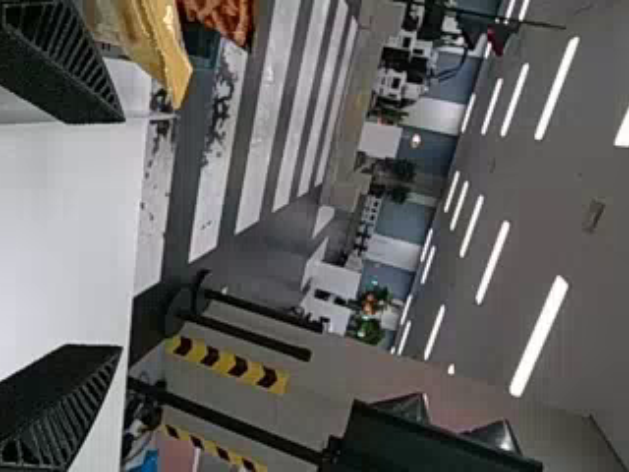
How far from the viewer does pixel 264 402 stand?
2.591 meters

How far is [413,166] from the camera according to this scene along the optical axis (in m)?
14.868

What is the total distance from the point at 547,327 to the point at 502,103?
6483mm

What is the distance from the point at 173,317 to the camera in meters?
2.556

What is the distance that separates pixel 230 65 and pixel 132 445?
7.563 ft

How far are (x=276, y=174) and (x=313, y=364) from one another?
6.153ft

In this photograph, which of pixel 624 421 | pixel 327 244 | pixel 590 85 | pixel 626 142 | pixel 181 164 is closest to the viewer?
pixel 181 164

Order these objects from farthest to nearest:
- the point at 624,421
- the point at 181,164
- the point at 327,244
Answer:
the point at 327,244, the point at 624,421, the point at 181,164

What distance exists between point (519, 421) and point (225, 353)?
1.848 meters

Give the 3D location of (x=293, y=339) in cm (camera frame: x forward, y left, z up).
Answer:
(310.9, 15.6, -75.2)

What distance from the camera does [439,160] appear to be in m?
14.733

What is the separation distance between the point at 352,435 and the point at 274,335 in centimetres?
150.8

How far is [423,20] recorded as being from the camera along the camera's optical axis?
8.802 meters

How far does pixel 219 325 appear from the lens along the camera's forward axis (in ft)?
8.252

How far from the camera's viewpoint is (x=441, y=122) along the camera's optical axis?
14546 millimetres

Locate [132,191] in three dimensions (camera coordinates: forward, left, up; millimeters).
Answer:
(585, 259, 63)

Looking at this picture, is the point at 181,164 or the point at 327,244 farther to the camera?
the point at 327,244

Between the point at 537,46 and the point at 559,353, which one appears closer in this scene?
the point at 559,353

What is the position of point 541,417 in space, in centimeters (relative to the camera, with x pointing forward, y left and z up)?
(279.3, -141.2, -114.0)

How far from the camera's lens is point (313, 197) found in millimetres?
6200

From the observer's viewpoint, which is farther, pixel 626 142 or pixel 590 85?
pixel 590 85

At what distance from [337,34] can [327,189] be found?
2.540 m

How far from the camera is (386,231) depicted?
604.75 inches
